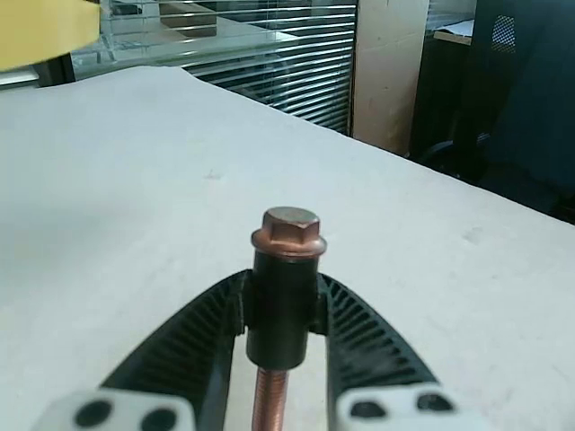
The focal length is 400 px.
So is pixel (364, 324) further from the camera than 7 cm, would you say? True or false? true
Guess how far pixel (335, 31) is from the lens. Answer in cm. 119 cm or so.
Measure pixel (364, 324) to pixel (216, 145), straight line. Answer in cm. ~41 cm
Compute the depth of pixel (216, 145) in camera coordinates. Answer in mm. Roughly 480 mm from the viewpoint.
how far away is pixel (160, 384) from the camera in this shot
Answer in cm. Estimated at 8 cm.
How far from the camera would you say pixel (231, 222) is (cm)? It's roughly 36 cm from the lens.
